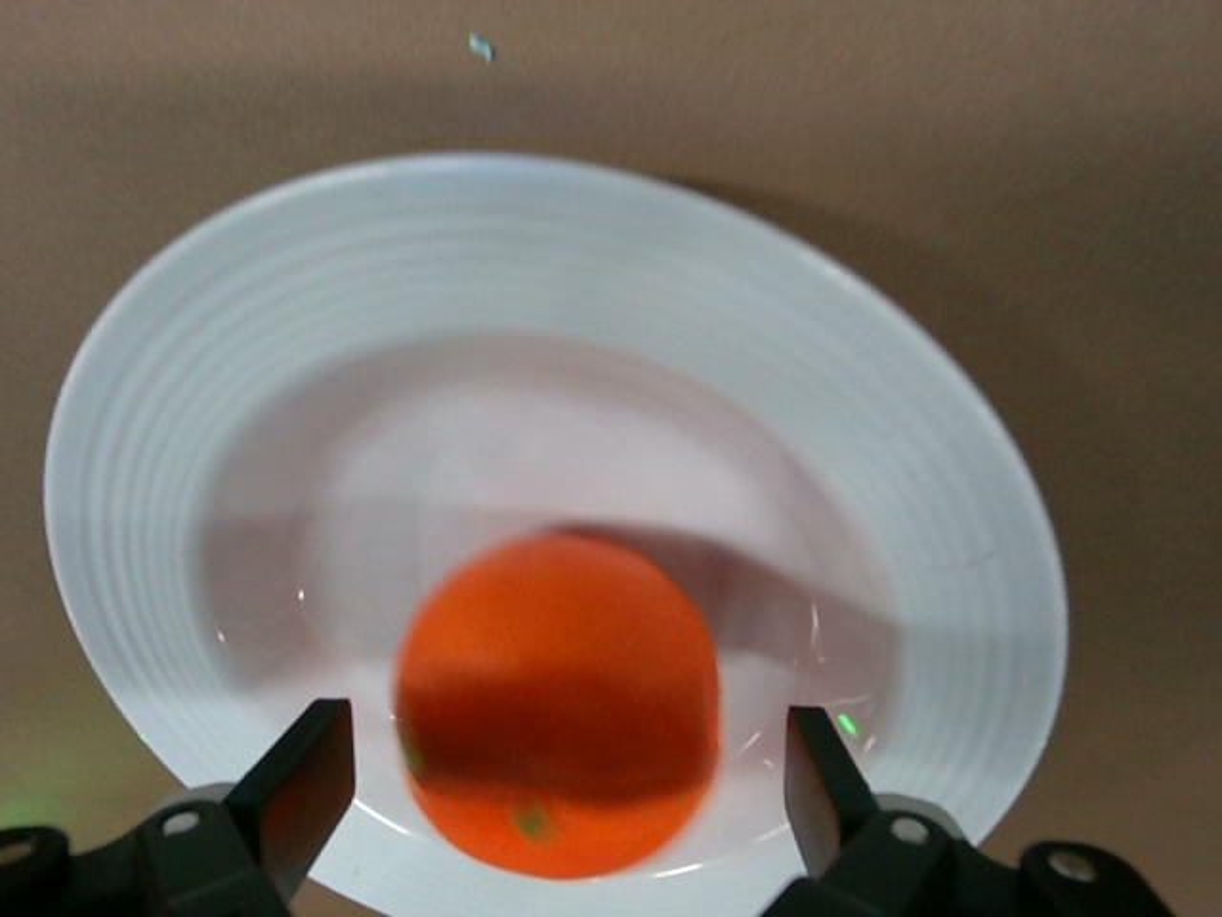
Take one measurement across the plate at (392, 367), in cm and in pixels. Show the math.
Physical size ~ 20.4 cm
Edge pixels: (48, 532), (1052, 538)
Size in pixels = sqrt((1052 - 48)**2 + (538 - 532)**2) = 1004 px
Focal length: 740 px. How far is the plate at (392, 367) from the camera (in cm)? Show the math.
Distance from the camera = focal length * physical size / size in pixels = 740 * 20.4 / 1004 = 15.0 cm
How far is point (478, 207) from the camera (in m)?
0.12
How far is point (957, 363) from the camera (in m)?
0.14
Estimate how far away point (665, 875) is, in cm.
20.5
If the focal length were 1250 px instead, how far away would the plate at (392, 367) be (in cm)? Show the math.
Distance from the camera = focal length * physical size / size in pixels = 1250 * 20.4 / 1004 = 25.4 cm
